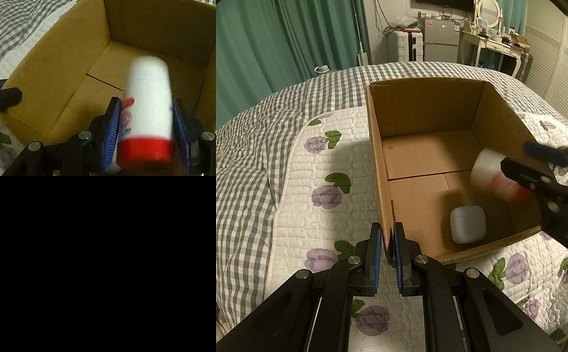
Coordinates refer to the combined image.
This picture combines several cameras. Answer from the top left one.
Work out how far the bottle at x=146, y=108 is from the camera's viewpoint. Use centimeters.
It's roughly 9.8 cm from the lens.
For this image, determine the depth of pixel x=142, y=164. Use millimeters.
It's about 87 mm away.
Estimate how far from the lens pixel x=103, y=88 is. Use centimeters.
Approximately 26.3 cm.
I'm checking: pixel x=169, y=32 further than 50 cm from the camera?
no
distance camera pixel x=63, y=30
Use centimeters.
The camera is 19.9 cm from pixel x=63, y=30.
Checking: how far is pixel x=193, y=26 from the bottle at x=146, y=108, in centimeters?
Straight line: 15.6 cm.
